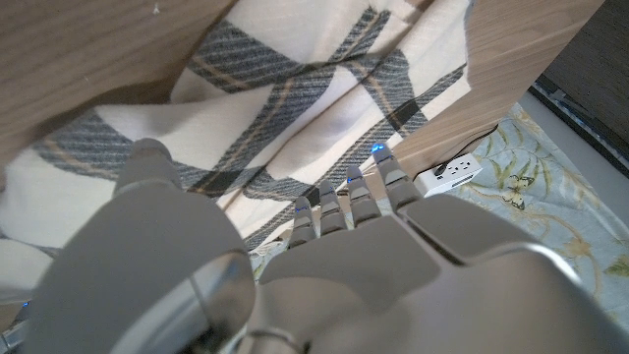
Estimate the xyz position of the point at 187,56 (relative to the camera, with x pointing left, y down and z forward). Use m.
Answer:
(0.088, -0.083, 0.157)

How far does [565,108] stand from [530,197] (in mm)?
1161

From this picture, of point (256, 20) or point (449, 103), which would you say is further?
point (449, 103)

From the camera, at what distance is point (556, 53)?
12.53 inches

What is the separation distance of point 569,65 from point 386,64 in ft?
5.40

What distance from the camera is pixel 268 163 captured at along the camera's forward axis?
0.837ft

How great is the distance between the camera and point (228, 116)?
0.587 feet

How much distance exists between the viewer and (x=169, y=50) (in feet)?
0.49

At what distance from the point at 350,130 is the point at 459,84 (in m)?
0.15

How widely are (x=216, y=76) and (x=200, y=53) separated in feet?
0.06

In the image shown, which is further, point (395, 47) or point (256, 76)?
point (395, 47)

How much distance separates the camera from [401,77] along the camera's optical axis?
0.763ft

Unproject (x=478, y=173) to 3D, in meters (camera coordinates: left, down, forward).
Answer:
(-0.437, -0.022, 0.567)

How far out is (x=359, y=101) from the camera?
23.6cm

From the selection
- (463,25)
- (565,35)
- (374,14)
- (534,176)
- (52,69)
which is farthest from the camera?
(534,176)

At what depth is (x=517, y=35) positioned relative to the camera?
0.847ft

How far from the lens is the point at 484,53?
261mm

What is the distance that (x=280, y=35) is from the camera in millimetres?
163

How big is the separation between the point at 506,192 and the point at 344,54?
58.4 cm

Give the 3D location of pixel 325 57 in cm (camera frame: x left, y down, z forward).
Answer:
(-1.4, -10.0, 19.0)

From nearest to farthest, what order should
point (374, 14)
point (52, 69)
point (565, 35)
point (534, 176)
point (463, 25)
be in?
point (52, 69) < point (374, 14) < point (463, 25) < point (565, 35) < point (534, 176)

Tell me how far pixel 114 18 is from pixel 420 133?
38.4 cm

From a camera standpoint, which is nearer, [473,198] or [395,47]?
[395,47]
